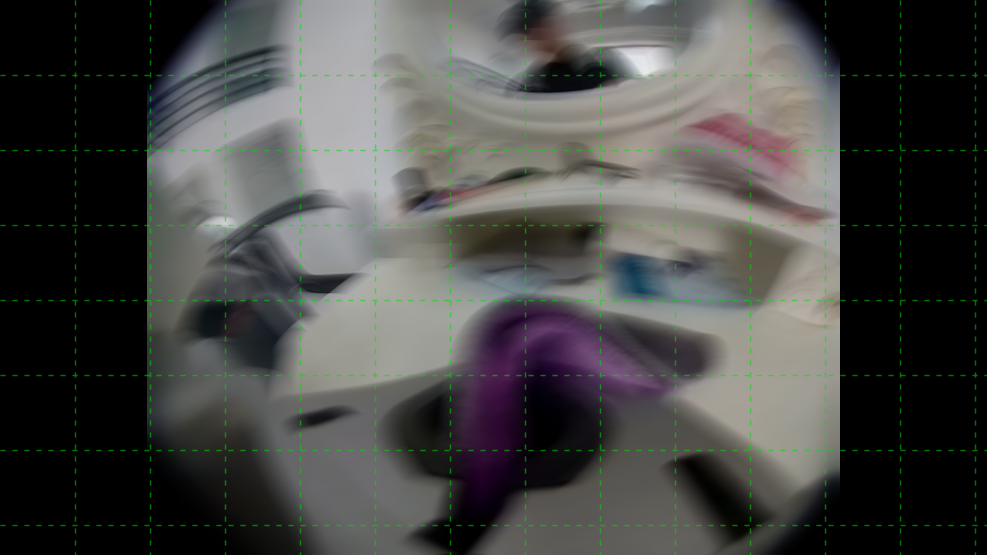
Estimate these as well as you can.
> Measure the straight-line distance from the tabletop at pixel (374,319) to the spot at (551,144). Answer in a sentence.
The tabletop at pixel (374,319) and the spot at (551,144) sit about 0.326 meters from each other.
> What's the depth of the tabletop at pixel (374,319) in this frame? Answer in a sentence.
Along the camera's viewing axis, the tabletop at pixel (374,319) is 0.210 meters out.
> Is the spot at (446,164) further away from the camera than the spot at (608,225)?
Yes.
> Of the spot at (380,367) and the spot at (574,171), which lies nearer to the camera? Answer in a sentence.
Of the spot at (380,367) and the spot at (574,171), the camera is closer to the spot at (380,367).
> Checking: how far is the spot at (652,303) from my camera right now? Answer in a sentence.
The distance from the camera to the spot at (652,303) is 0.114 meters.
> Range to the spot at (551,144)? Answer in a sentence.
The spot at (551,144) lies at roughly 0.175 meters from the camera.
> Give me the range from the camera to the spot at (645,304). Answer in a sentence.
The z-distance from the camera to the spot at (645,304) is 0.116 meters.
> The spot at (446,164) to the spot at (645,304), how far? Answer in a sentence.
The real-world distance between the spot at (446,164) and the spot at (645,304) is approximately 0.340 meters.
